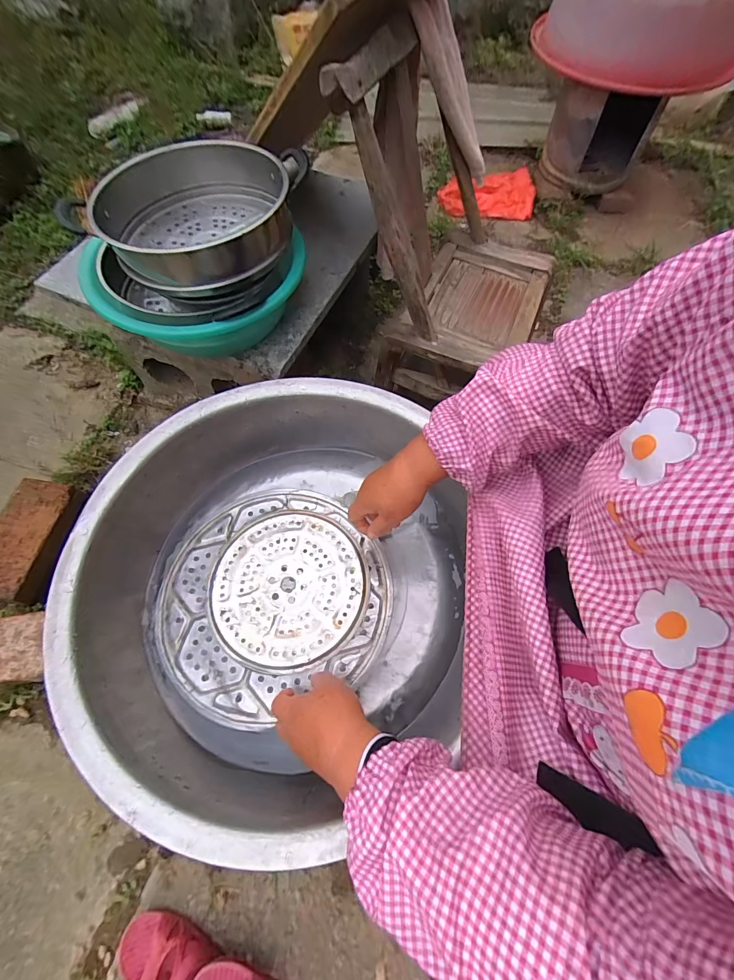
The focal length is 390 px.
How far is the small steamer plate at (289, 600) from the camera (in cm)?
56.6
